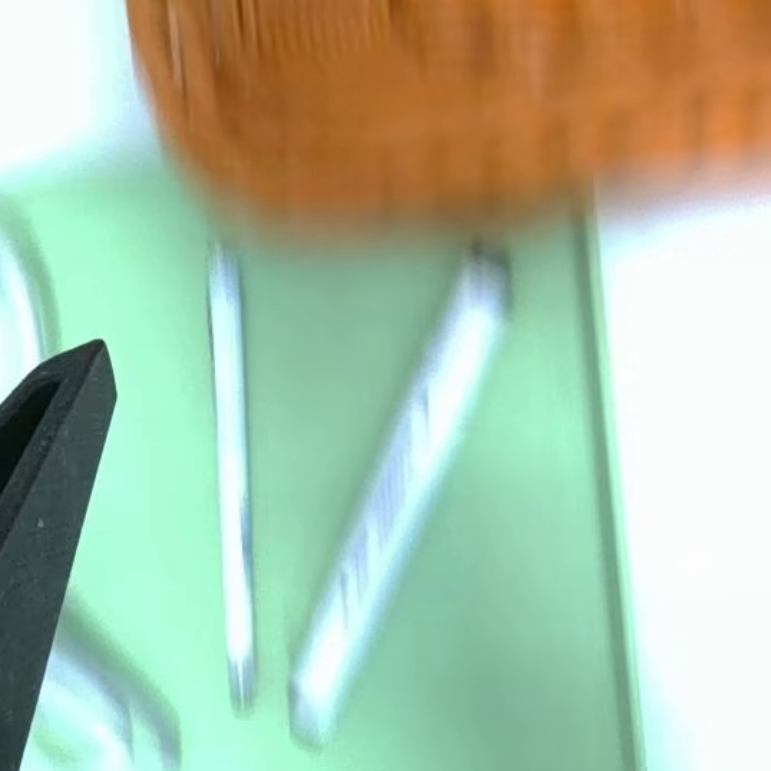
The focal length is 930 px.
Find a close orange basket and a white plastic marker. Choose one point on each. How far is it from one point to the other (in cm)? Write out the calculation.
Close orange basket: pixel (437, 58), depth: about 23.7 cm
White plastic marker: pixel (456, 358), depth: about 26.8 cm
Gap across the image: about 7.5 cm
Depth gap = 26.8 - 23.7 = 3.1 cm
Distance = sqrt(gap across the image^2 + depth gap^2) = sqrt(7.5^2 + 3.1^2) = 8.1 cm
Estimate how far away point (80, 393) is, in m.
0.108
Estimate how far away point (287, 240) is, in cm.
27.8
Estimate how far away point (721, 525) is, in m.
0.262
